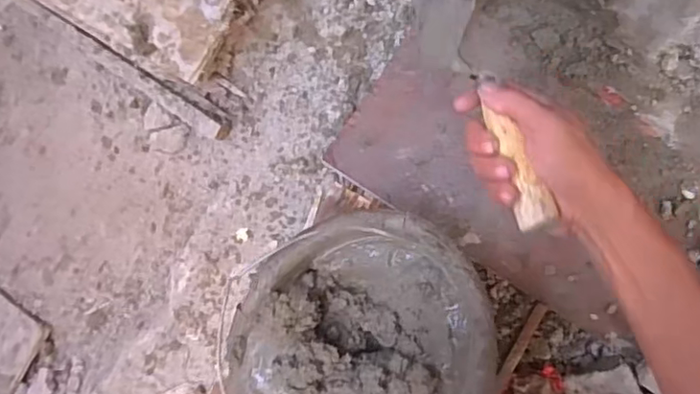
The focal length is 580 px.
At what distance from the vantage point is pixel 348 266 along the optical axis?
0.604 m

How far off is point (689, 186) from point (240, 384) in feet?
1.709

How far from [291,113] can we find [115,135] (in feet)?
0.867

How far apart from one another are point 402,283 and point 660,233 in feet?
0.865

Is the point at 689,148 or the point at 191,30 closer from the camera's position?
the point at 689,148

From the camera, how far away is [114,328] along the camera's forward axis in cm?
86.8

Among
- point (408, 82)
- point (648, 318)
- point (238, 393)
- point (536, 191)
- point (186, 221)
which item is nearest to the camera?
point (648, 318)

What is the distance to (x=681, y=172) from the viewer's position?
2.012 feet

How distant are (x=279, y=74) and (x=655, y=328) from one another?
0.556 meters

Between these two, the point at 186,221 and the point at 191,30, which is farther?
the point at 186,221

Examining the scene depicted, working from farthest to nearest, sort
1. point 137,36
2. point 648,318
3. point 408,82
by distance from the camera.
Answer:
point 137,36
point 408,82
point 648,318

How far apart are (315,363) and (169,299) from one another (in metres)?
0.310

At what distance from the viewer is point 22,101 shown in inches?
37.87

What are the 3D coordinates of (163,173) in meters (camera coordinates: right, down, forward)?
(-0.241, -0.034, 0.842)

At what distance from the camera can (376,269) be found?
0.591 m

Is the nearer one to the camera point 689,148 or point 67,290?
point 689,148

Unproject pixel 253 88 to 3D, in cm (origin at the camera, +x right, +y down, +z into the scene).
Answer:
(-11.9, -14.3, 78.4)

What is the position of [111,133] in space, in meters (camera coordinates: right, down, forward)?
(-0.317, -0.091, 0.871)

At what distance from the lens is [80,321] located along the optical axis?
0.890 metres

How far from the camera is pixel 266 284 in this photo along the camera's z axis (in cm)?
59.6

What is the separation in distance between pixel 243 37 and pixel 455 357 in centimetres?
48.4

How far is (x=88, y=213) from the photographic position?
895 millimetres

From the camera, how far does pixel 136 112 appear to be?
0.841 m
